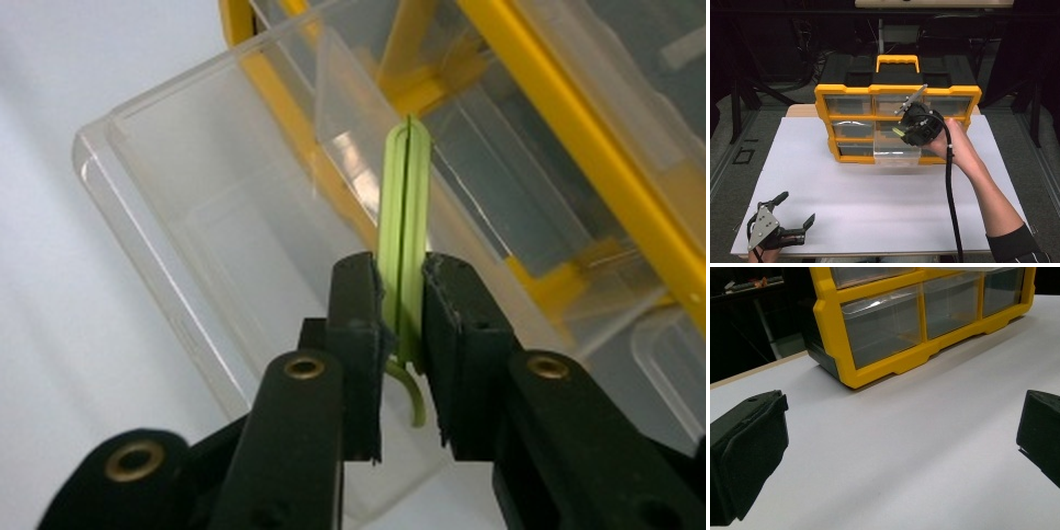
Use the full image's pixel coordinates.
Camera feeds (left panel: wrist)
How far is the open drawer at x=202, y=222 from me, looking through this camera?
12.5 in
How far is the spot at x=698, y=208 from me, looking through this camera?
4.5 in
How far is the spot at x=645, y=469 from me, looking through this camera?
2.0 in
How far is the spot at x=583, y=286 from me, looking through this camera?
7.8 in
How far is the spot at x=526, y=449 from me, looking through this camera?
2.6 in
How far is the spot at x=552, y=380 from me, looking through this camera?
2.7 in
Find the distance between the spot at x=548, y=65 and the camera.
5.1 in
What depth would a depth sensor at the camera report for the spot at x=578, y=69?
4.9 in
